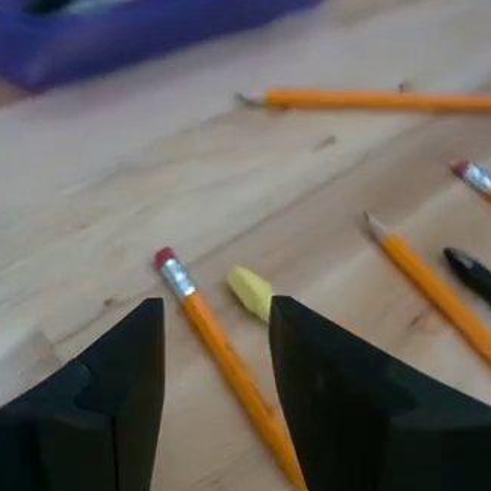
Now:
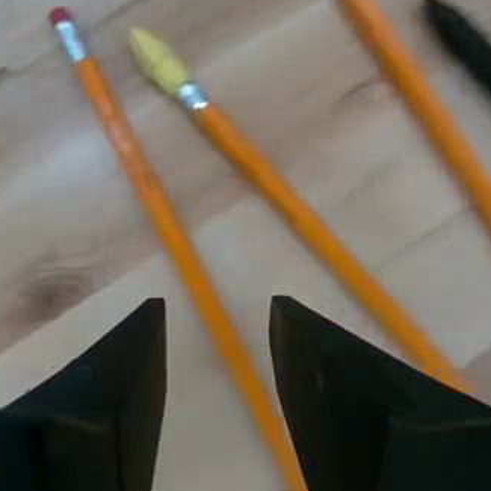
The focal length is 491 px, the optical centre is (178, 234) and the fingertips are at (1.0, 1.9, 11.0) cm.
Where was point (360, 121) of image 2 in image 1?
[426, 346]
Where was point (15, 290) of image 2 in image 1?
out of view
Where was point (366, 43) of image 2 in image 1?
[411, 281]
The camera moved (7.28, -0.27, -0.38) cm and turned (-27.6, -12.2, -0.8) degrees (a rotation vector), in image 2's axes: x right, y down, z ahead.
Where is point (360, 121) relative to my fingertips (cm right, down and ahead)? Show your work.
Same point in image 1: (426, 346)
Lens distortion: small
With the camera's turn undone = (426, 346) rotated by (27.6, 12.2, 0.8) degrees = (579, 107)
Disparity in x = 579 − 360 = 219 px
Pixels from centre = 579 − 178 = 401 px
Depth = (focal length × move right − pixels from centre × move ahead) / disparity = (491 × 7.28 − 401 × (-0.38)) / 219 = (3574.48 − (-152.38)) / 219 = 3726.86 / 219 = 17.0 cm
Right of the camera = (x − centre x) × depth / focal length = (360 − 178) × 17.0 / 491 = 6.3 cm
Down from the camera = (y − centre y) × depth / focal length = (121 − 234) × 17.0 / 491 = -3.9 cm
Offset = (right, down, depth) − fingertips = (6.3, -3.9, 17.0) − (1.0, 1.9, 11.0) = (5.3, -5.8, 6.0) cm
Is that point where the fingertips would close? no
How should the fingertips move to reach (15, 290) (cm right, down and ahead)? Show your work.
Same point in image 1: out of view, so can't triangulate
Depth ≈ 16.2 cm
Right of the camera = (x − centre x) × depth / focal length = (15 − 178) × 16.2 / 491 = -5.4 cm
Down from the camera = (y − centre y) × depth / focal length = (290 − 234) × 16.2 / 491 = 1.8 cm
Offset = (right, down, depth) − fingertips = (-5.4, 1.8, 16.2) − (1.0, 1.9, 11.0) = (-6.4, -0.1, 5.2) cm
Is that point where the fingertips would close? no
